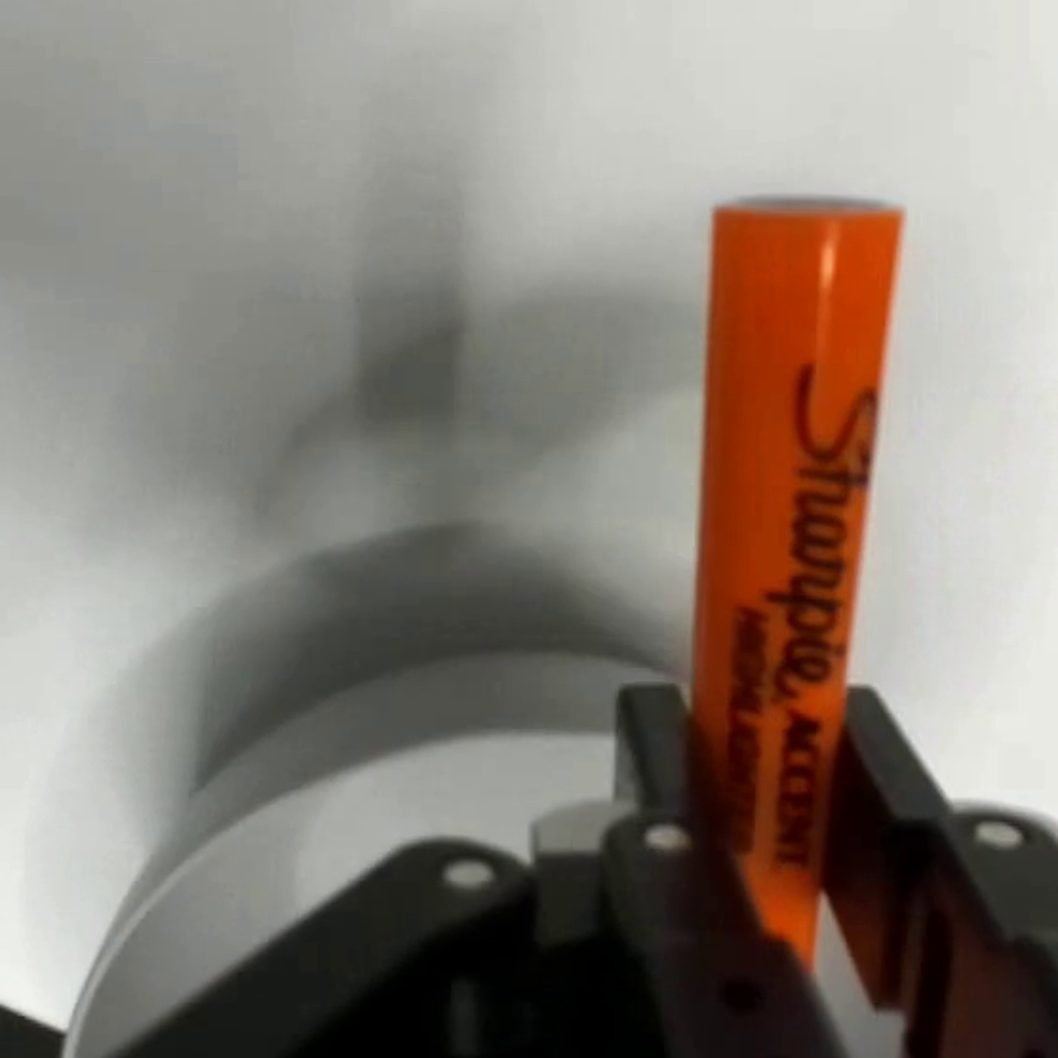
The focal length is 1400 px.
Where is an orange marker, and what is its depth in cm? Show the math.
Pixel: (803, 415)
Opposite edges: (696, 570), (855, 589)
Size in the image = √((855 − 696)² + (589 − 570)²) = 160 px
True size ≈ 1.6 cm
Depth = focal length × true size / size in the image = 1400 × 1.6 / 160 = 14.0 cm
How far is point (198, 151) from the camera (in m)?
0.239
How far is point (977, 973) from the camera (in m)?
0.112
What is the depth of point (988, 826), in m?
0.130
